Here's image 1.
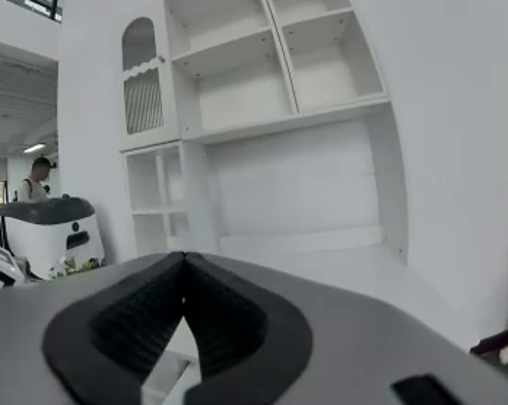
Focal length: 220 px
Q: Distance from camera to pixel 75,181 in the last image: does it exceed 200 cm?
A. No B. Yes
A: A
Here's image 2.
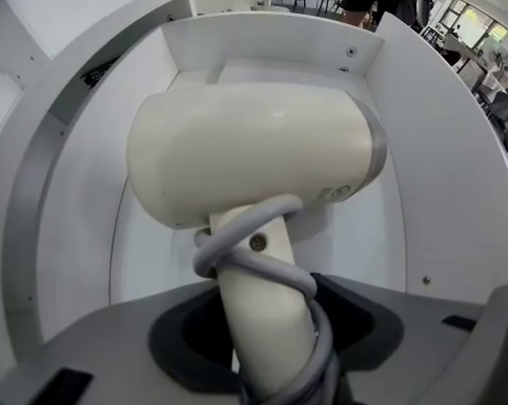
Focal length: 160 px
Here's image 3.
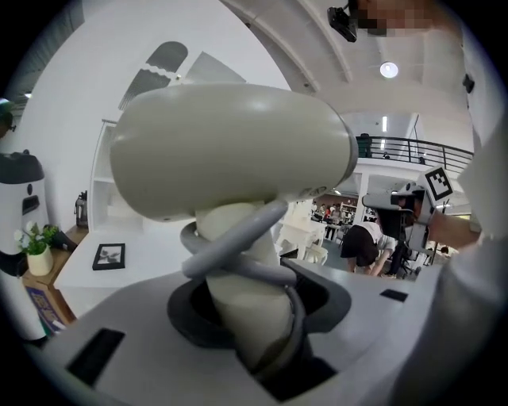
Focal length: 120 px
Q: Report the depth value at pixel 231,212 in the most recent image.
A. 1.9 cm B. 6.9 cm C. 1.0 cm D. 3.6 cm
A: B
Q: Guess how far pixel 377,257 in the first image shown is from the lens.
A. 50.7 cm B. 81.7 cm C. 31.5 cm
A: B
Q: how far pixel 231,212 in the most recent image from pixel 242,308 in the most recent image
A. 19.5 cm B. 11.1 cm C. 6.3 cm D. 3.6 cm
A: C
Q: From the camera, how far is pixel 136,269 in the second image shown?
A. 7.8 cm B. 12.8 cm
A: B
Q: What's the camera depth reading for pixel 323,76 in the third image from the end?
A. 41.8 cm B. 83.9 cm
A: B
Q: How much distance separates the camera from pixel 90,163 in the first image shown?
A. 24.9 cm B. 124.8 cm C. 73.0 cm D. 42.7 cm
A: B
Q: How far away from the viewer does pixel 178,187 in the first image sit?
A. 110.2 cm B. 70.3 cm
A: A
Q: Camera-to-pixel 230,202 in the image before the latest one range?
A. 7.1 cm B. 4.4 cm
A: A
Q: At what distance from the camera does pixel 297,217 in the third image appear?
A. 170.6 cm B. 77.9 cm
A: A
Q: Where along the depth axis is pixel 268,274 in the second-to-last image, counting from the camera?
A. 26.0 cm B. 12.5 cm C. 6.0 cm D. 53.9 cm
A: C
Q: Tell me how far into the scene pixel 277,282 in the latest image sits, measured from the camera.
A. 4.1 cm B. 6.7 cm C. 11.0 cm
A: B
